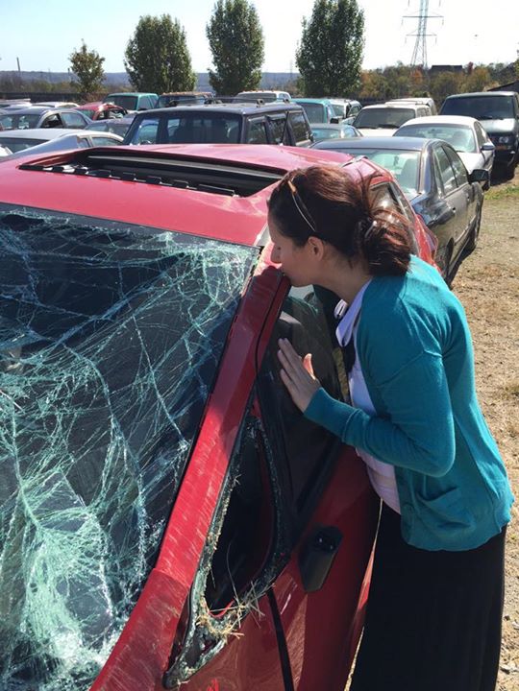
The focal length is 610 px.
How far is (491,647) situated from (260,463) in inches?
35.1

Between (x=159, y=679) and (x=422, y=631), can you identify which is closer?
(x=159, y=679)

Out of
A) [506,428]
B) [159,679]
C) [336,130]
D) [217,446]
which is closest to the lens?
[159,679]

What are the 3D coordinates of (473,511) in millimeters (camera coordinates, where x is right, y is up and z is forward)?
(537, -416, 1523)

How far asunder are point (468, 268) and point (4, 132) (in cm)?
745

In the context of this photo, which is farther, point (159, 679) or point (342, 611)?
point (342, 611)

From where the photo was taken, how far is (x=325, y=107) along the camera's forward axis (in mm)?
14922

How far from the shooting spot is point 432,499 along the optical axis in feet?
4.91

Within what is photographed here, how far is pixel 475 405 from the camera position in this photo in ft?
4.98

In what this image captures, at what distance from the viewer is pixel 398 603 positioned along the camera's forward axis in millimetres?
1701

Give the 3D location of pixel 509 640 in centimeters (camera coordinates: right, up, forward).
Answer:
(107, -126, 259)

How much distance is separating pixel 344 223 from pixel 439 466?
60 centimetres

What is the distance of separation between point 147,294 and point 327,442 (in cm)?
66

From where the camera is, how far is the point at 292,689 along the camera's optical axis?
56.6 inches

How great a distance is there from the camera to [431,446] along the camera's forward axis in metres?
1.33

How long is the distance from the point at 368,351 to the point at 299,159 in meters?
1.58

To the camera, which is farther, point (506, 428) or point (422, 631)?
point (506, 428)

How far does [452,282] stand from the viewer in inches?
263

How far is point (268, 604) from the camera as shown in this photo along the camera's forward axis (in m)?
1.34

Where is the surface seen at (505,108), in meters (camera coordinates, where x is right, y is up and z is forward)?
(5.97, 5.76, 14.77)

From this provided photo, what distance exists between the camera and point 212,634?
3.79 feet

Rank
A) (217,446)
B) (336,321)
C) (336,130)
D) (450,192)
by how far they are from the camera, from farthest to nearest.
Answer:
(336,130) > (450,192) > (336,321) > (217,446)

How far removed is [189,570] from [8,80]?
51.8m
